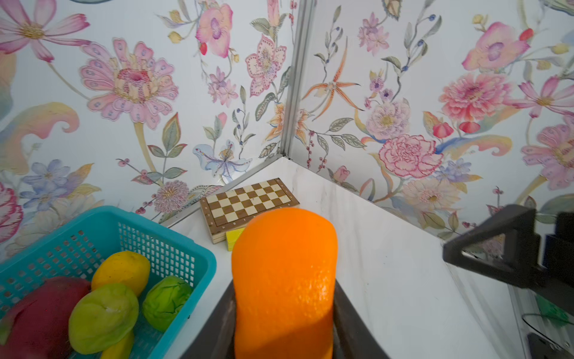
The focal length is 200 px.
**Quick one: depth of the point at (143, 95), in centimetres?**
Approximately 37.9 centimetres.

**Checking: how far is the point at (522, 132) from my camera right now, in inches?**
Close to 17.8 inches.

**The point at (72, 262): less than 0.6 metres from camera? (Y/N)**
Y

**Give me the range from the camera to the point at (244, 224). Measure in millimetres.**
477 millimetres or so.

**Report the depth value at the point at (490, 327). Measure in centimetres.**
Approximately 40.1 centimetres.

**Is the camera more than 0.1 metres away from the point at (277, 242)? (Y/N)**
N

